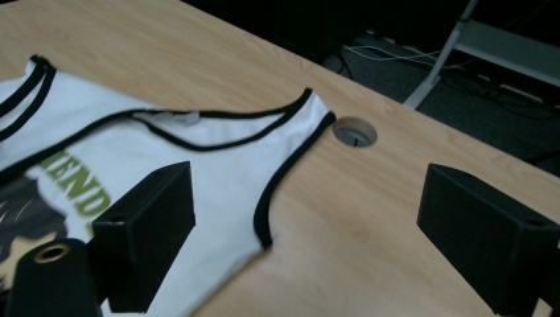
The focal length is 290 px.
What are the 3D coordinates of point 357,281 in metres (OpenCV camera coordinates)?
(0.057, 0.090, 0.208)

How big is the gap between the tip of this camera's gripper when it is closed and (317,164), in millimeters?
169

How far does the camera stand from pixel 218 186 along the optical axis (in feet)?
0.816

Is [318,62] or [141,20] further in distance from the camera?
[318,62]

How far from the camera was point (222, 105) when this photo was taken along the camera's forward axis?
0.326 m

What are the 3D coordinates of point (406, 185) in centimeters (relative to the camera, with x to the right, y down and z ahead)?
(12.0, 2.6, 27.1)

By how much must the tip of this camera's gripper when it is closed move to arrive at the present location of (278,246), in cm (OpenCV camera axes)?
(-1.0, 6.2, 10.9)

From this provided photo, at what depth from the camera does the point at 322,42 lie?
5.178ft

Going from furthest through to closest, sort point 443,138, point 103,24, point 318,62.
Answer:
point 318,62
point 103,24
point 443,138

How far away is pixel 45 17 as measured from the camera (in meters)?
0.425

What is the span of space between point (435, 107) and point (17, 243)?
1.707m

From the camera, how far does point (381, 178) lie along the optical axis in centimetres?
27.4

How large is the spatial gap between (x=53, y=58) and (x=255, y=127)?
0.282 m

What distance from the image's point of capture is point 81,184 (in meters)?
0.239

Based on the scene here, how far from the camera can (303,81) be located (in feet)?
1.214

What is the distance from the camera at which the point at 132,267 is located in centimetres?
6.3

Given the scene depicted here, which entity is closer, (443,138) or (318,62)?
(443,138)

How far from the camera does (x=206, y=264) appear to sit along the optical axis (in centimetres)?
20.2

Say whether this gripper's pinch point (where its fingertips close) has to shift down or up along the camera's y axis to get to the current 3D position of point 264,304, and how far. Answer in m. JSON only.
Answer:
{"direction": "down", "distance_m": 0.093}

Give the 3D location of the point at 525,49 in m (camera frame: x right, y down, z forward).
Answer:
(1.141, -0.504, 1.325)

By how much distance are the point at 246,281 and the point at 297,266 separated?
0.039 meters

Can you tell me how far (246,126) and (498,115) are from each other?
5.683 ft

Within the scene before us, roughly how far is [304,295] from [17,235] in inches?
8.31

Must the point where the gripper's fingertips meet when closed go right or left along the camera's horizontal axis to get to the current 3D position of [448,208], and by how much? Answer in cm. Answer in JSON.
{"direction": "right", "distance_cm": 4.1}

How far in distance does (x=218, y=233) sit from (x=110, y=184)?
0.105m

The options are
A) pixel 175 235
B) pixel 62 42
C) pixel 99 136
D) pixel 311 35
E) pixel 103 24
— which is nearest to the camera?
pixel 175 235

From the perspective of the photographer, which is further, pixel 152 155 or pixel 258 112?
pixel 258 112
